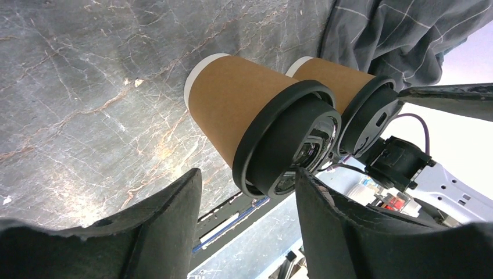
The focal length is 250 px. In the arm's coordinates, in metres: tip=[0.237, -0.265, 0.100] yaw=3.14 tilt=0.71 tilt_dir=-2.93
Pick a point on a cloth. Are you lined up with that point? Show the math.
Cloth: at (387, 36)
Where the gripper would land, going straight down: (247, 171)
Error right in the picture: about 0.274 m
Error up in the picture: about -0.002 m
Picture right, in the arm's axes = (cos(yaw), sin(yaw)) = (cos(3.14), sin(3.14)) = (-1.000, 0.002)
Picture up, in the arm's axes = (-sin(yaw), cos(yaw)) = (-0.002, -1.000)
Move = error right * picture right + error up * picture up = 0.274 * (-1.000, 0.002) + (-0.002) * (-0.002, -1.000) = (-0.274, 0.003) m
New position = tip + move = (0.237, -0.265) + (-0.274, 0.003) = (-0.037, -0.262) m
Length of the move = sqrt((-0.274)^2 + 0.003^2) = 0.274 m
Lined up (within 0.02 m)? 0.274 >= 0.02, so no
